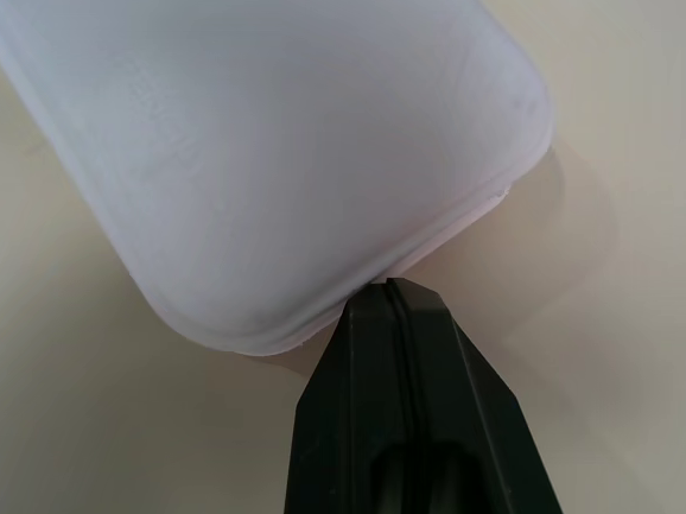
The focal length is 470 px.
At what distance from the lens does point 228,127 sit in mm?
87

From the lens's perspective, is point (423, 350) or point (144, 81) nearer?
point (423, 350)

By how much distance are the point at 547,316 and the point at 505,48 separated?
0.06 metres

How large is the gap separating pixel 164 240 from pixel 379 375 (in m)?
0.05

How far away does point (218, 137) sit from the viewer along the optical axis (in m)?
0.09

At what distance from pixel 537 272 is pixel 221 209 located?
0.07 m

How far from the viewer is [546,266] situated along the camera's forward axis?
110 millimetres

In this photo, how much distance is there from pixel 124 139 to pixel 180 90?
0.01 m

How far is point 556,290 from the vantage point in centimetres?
11.0

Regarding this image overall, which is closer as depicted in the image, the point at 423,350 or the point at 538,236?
the point at 423,350

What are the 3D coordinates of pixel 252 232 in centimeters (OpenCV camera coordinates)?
(-1.6, -0.4, 8.2)

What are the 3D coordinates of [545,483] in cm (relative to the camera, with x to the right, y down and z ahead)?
(2.4, 2.7, 5.5)

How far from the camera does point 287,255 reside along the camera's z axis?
0.259 feet

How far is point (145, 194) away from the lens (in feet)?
0.29

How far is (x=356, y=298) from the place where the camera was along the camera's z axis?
71mm

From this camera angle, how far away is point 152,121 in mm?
89

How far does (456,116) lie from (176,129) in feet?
0.18

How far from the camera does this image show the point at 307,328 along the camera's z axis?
0.08m

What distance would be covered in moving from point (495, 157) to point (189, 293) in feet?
0.21

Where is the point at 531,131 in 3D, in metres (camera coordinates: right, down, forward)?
(0.040, -0.027, 0.098)

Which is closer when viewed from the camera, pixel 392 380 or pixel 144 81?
pixel 392 380
